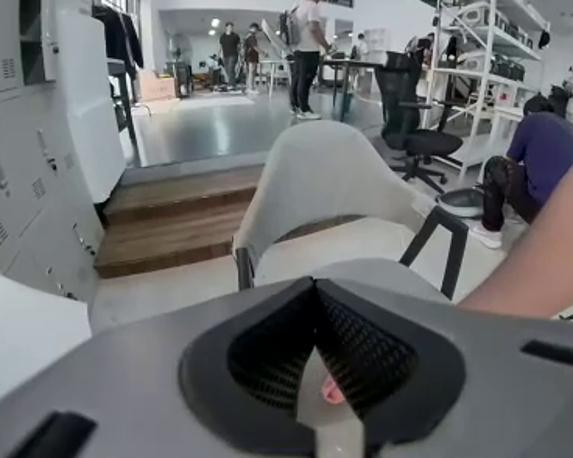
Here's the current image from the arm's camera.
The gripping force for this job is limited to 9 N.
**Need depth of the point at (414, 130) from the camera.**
Roughly 1.60 metres.

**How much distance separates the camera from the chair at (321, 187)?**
Roughly 0.61 metres.

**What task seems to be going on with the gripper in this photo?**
The gripper seems to be held over a grey surface, perhaps to pick up a small pink item seen between its jaws.

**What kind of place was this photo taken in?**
A bright indoor workshop or lab

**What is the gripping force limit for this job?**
The gripping force limit is 9 N.

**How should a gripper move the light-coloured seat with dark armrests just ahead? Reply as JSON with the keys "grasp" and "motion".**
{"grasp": "hold it firmly by an armrest or the top edge of the backrest", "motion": "slide it slowly along the floor, keeping it upright and clear of people"}

